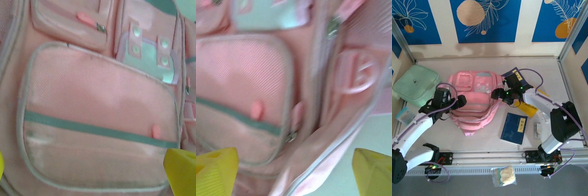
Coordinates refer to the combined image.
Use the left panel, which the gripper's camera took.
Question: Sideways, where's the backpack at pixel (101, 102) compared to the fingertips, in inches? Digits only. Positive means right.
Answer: +0.8

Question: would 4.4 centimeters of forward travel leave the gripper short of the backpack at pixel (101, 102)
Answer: Yes.

